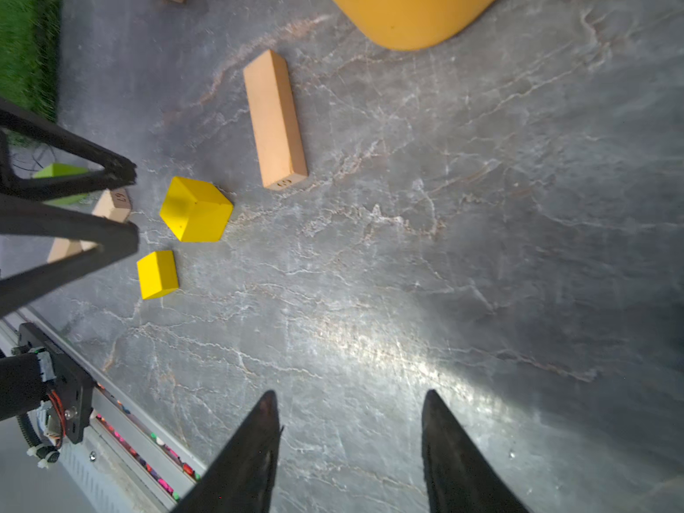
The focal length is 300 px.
- Checking alignment with the smaller cube seen at (158, 273): does the arm go left or right?
= left
- Camera-to-smaller cube seen at (158, 273) range (cm)? Digits only.
= 23.2
